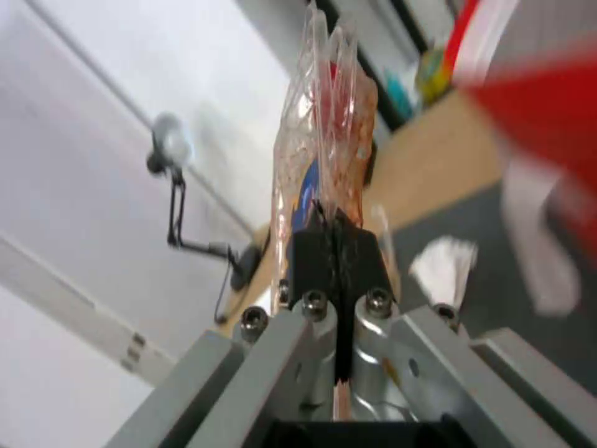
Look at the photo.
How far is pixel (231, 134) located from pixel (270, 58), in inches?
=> I get 9.4 in.
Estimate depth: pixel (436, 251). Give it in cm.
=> Somewhere near 45.7 cm.
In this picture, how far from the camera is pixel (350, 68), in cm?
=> Estimated at 15.9 cm.
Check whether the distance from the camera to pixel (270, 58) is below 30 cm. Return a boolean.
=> false
